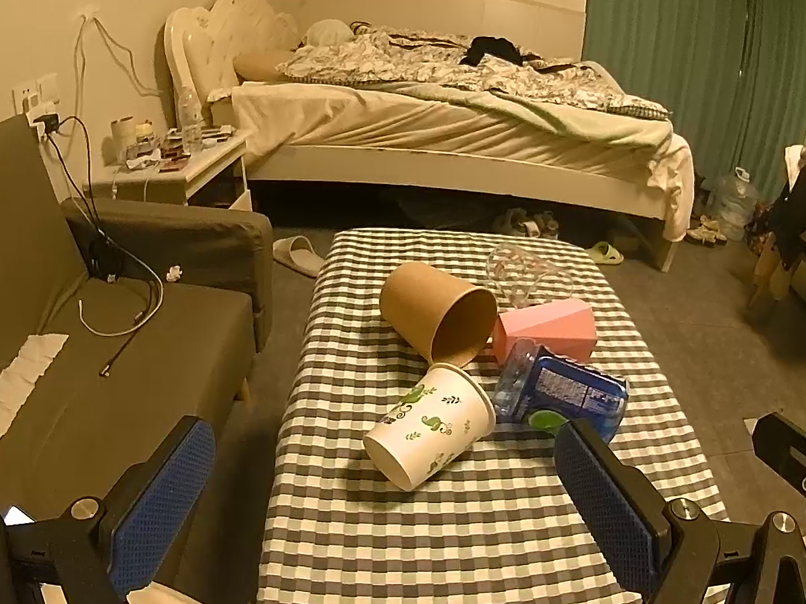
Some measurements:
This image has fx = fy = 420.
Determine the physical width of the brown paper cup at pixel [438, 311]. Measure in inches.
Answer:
3.0 in
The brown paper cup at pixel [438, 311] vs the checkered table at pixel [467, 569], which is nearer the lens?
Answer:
The checkered table
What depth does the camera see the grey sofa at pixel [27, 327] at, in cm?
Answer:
64.5 cm
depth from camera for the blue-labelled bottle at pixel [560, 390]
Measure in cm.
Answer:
29.8 cm
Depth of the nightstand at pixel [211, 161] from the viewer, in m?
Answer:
1.047 m
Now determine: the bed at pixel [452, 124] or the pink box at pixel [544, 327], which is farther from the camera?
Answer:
The bed
